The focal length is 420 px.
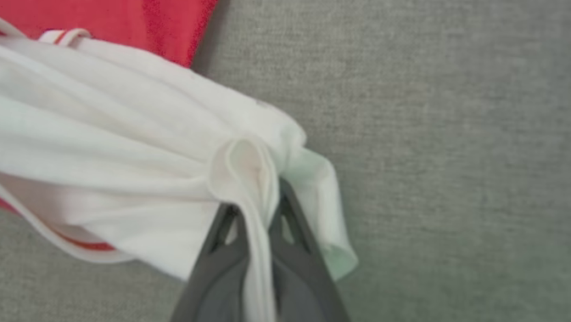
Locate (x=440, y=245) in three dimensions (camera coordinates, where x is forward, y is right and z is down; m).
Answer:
(0.117, 0.043, 0.023)

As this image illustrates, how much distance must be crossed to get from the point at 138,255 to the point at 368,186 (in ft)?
0.236

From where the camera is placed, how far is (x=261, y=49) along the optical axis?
5.50 inches

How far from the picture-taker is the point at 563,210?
0.115m

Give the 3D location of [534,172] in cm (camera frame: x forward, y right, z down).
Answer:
(11.9, 6.8, 0.3)

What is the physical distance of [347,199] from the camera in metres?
0.123

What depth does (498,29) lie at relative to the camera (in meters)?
0.131

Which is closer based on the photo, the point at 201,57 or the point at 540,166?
the point at 540,166

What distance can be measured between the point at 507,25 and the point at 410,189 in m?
0.059

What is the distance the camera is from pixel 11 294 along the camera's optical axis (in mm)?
136

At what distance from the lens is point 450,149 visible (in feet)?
0.405

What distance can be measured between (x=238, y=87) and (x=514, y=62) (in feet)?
0.274

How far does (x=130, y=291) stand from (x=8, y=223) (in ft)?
0.176

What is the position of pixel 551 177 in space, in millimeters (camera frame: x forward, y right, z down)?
(118, 73, 4)

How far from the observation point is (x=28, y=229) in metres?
0.138

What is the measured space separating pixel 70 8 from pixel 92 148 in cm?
7.3

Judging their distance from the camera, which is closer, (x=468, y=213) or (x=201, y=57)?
(x=468, y=213)

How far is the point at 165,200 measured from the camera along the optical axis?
0.389 ft

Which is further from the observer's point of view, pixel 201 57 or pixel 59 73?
pixel 201 57

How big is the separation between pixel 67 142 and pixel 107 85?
0.021 m

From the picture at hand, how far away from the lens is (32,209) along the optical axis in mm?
127
